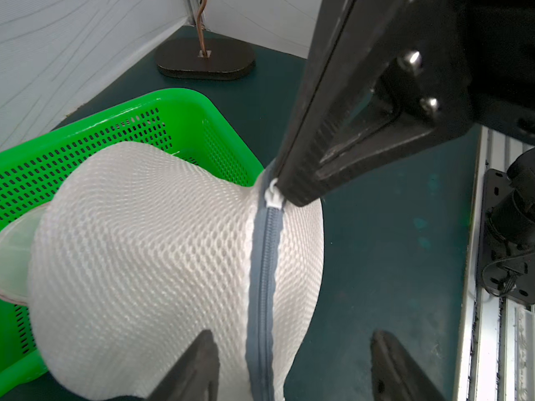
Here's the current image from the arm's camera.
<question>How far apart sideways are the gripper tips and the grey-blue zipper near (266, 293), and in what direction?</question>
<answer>left by 1.0 centimeters</answer>
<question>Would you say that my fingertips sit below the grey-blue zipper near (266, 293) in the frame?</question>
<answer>yes</answer>
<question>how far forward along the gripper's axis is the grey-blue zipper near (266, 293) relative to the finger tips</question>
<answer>1.1 centimeters</answer>
